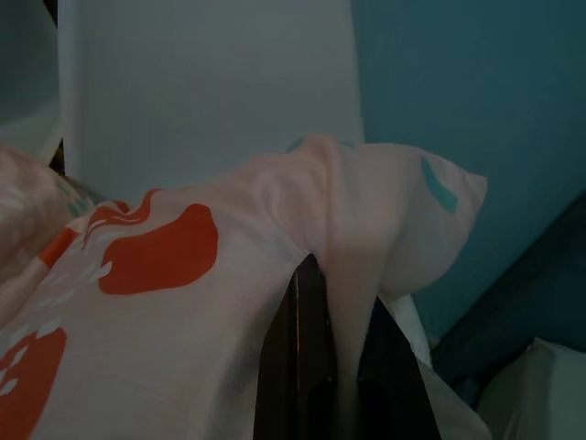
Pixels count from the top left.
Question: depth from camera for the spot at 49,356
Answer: 0.118 m from the camera.

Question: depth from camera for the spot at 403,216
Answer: 0.106 m from the camera.

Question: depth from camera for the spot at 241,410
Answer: 0.089 m from the camera.

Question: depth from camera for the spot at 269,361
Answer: 0.073 m from the camera.

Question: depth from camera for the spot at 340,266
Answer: 0.089 m from the camera.

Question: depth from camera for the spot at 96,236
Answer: 0.172 m from the camera.

